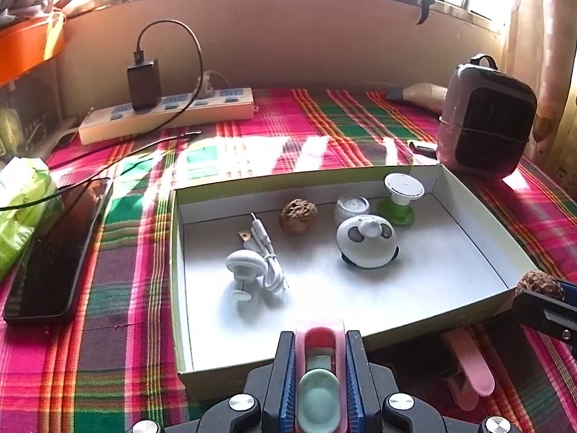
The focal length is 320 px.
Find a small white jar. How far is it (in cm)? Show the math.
Location: (352, 208)
Opposite edges: (333, 212), (367, 199)
Apparent size = √((367 - 333)² + (212 - 199)²) = 36 px
True size ≈ 2.9 cm
Depth = focal length × true size / apparent size = 320 × 2.9 / 36 = 25.8 cm
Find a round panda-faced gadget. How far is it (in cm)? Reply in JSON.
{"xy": [367, 241], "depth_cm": 21.9}
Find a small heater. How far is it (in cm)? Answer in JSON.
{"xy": [486, 116], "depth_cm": 28.2}
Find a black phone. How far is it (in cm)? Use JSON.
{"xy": [56, 255], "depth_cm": 18.9}
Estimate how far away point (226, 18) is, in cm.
40.4
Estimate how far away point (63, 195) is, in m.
0.240
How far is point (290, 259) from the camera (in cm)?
22.2
